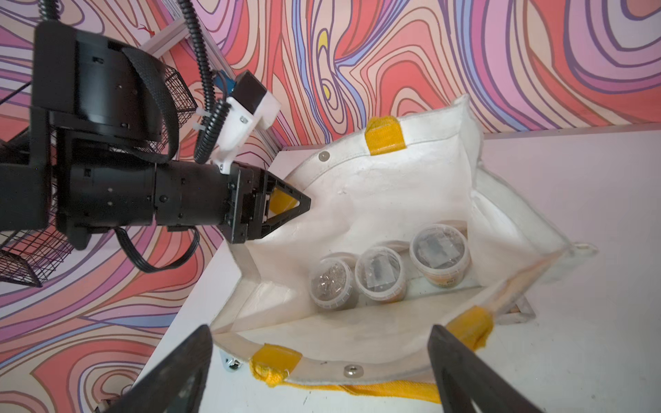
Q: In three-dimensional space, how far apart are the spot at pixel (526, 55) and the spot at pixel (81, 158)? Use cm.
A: It comes to 56.9 centimetres.
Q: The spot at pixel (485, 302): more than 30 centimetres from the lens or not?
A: No
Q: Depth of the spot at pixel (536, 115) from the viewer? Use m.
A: Approximately 0.421 metres.
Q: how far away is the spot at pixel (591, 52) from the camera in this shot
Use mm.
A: That's 334 millimetres.
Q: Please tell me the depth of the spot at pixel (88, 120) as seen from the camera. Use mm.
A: Its depth is about 153 millimetres.
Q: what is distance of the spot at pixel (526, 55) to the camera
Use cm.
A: It's about 36.7 centimetres away.
